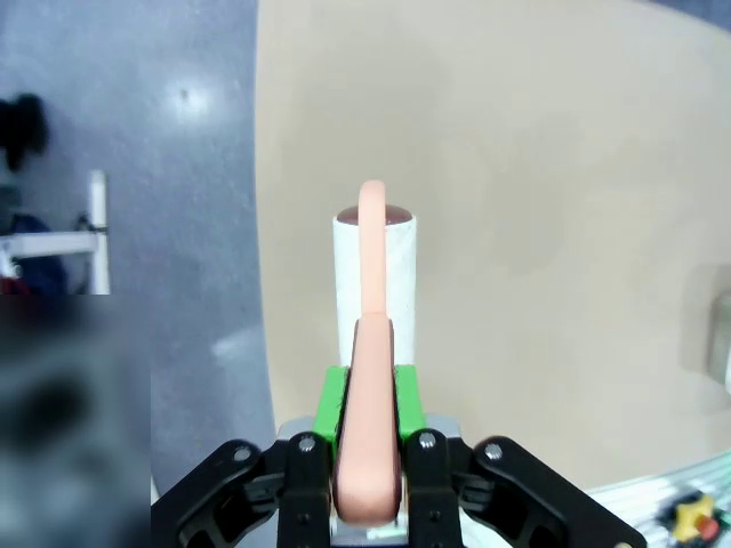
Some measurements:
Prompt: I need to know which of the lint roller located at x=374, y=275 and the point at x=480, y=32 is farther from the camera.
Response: the point at x=480, y=32

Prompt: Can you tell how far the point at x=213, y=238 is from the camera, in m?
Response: 1.23 metres

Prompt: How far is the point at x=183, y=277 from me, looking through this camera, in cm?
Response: 125 centimetres

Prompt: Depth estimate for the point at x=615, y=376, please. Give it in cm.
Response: 39 centimetres

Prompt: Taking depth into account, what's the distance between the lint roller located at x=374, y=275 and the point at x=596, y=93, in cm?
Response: 37 centimetres

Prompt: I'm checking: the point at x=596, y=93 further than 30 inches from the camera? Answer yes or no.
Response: no

